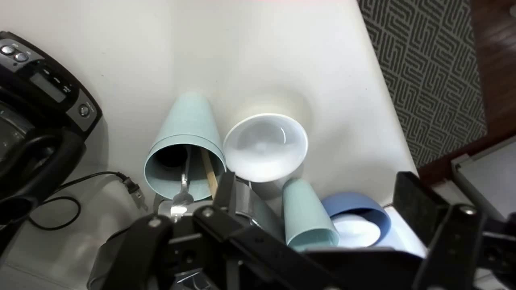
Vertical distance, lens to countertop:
15.4 inches
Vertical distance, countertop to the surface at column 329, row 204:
0.9 inches
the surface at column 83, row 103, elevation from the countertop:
1.1 inches
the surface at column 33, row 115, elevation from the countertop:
2.2 inches
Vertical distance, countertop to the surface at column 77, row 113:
1.5 inches
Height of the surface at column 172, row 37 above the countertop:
0.0 inches
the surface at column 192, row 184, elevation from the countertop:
5.1 inches
